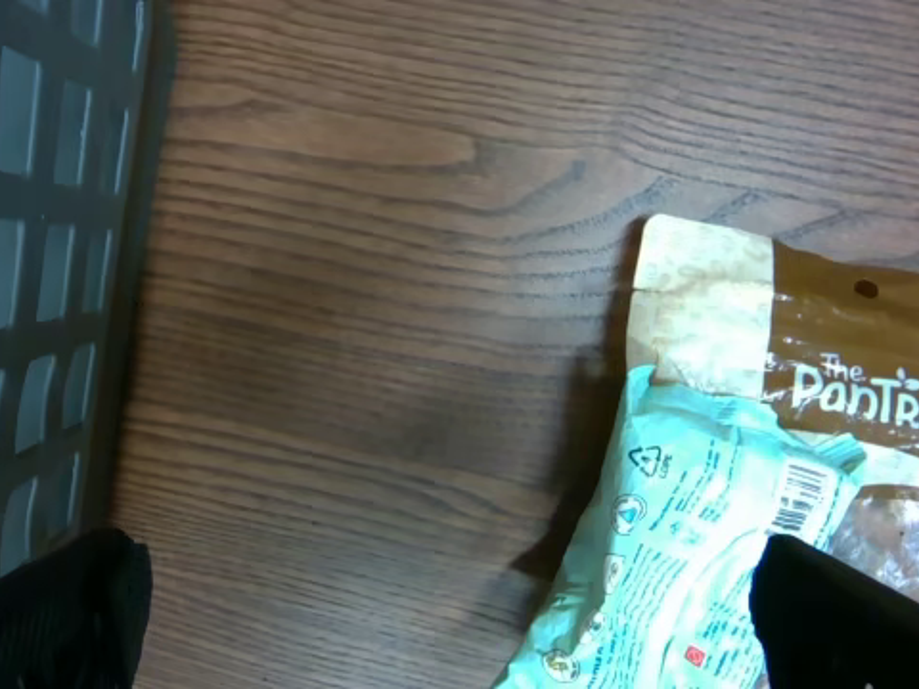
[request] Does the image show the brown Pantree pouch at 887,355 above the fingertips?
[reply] yes
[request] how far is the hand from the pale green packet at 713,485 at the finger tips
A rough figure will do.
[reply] 12 cm
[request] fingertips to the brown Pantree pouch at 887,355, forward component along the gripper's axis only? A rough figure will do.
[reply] 10 cm
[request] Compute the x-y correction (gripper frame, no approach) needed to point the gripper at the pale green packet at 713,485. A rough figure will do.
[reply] right 8 cm and down 4 cm
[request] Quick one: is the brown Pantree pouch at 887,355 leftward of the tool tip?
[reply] no
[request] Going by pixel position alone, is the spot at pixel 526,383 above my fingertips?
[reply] yes
